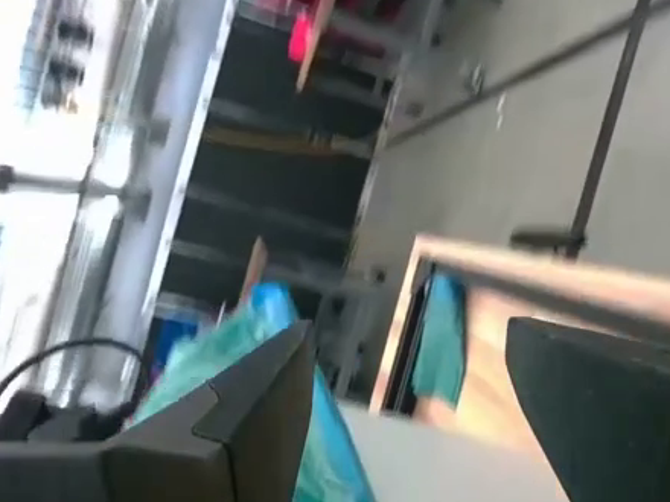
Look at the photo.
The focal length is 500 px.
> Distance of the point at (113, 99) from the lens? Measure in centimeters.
413.1
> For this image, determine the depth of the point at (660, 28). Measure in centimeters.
145.3
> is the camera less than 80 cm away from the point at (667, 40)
No.
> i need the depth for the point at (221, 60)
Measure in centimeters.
422.3
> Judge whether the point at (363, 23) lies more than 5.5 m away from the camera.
No.
